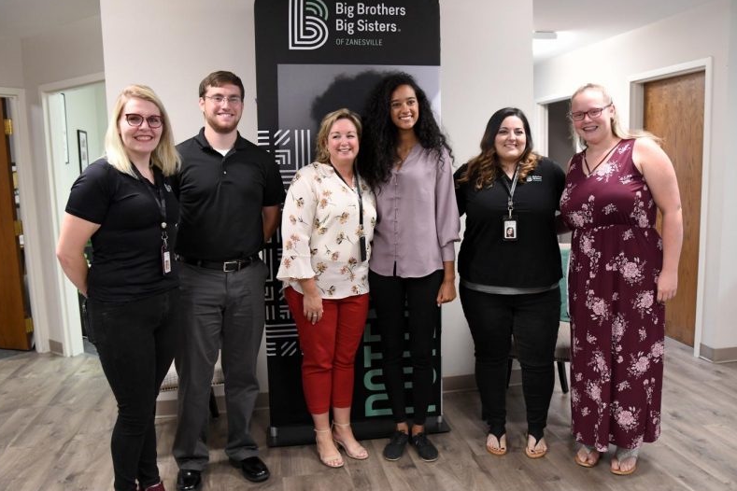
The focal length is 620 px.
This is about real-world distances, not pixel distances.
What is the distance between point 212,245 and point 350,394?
927 mm

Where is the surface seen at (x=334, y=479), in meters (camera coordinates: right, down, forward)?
(-0.14, 0.98, 2.58)

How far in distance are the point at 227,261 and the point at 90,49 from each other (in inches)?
94.4

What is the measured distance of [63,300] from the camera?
4517 mm

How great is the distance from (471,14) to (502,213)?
4.49 feet

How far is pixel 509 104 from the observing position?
3.48 meters

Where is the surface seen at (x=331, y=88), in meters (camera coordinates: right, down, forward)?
(-0.17, -0.70, 2.79)

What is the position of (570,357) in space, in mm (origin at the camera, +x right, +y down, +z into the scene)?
(974, 539, 2970)

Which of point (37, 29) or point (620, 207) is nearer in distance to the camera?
point (620, 207)

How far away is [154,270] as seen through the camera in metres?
2.05

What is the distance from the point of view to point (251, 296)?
8.25ft

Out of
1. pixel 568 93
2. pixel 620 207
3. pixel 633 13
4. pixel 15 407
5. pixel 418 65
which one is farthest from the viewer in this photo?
pixel 568 93

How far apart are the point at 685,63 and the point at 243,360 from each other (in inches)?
136

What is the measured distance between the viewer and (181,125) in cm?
319

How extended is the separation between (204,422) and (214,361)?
27 cm

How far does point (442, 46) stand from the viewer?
335 centimetres

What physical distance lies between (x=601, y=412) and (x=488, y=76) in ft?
6.14

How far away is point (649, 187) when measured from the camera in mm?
2392

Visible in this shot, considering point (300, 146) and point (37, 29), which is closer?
point (300, 146)

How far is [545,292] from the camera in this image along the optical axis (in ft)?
8.65

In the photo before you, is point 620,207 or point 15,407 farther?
point 15,407

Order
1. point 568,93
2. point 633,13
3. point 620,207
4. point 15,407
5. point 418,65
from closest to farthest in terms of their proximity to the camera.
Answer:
point 620,207 < point 418,65 < point 15,407 < point 633,13 < point 568,93

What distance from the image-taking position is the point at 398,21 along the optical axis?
2814mm
